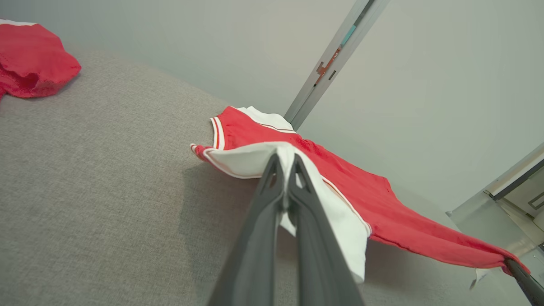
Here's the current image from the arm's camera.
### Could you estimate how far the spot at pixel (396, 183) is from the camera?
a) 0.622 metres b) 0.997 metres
b)

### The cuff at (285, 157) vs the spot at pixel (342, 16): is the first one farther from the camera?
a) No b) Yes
a)

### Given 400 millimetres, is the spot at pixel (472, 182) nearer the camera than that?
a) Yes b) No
b)

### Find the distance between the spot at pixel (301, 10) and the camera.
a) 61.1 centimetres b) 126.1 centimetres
a)

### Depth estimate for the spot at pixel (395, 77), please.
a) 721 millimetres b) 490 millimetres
a)

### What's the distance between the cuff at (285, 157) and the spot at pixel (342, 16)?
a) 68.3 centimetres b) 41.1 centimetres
a)

